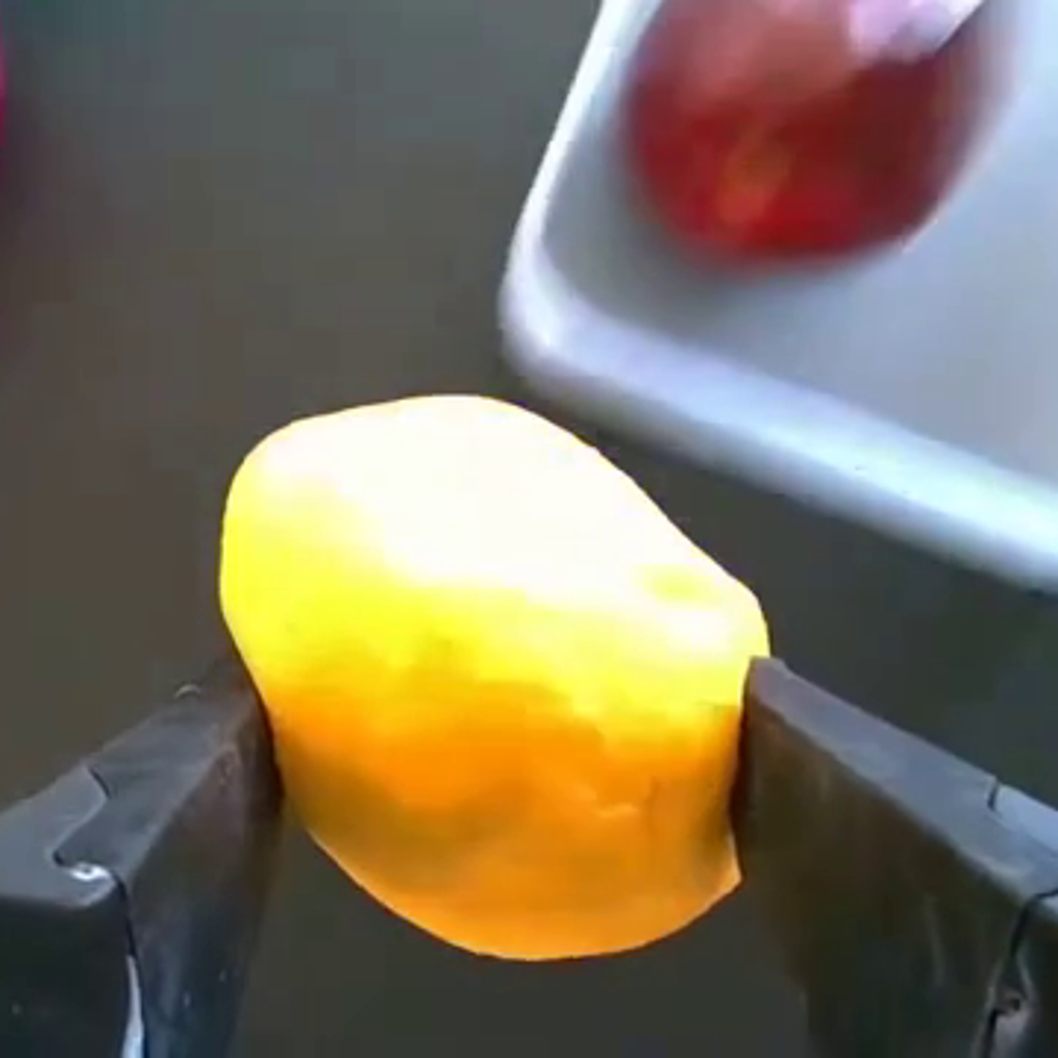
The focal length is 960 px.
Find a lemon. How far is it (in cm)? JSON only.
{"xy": [498, 642], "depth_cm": 8.7}
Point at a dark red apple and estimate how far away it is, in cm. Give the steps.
Location: (806, 101)
Endpoints: (627, 129), (980, 129)
Size in pixels = 980 - 627 = 353 px
Physical size ~ 6.3 cm
Depth = focal length * physical size / size in pixels = 960 * 6.3 / 353 = 17.1 cm
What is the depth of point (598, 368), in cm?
16.4
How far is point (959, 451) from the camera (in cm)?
23.6
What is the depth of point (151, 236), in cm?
23.0
